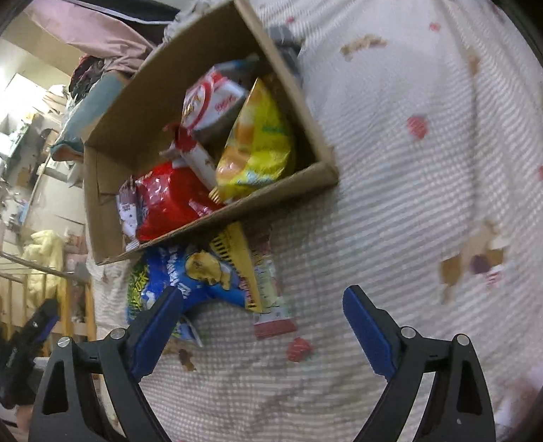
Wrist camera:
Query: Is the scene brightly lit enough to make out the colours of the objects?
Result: Yes, the scene is lit well enough for the colours to be clear.
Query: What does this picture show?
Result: It shows an open box holding colourful shiny packets, with more packets beside it on a pale patterned cloth and two dark gripper fingers at the bottom edge.
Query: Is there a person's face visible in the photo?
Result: No, there is no face visible in the photo.
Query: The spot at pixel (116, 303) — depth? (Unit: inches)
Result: 10.4
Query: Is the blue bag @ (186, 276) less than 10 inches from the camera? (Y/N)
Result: Y.
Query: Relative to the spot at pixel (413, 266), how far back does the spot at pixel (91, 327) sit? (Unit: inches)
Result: 31.9
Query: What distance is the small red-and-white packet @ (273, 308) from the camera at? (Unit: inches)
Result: 6.6
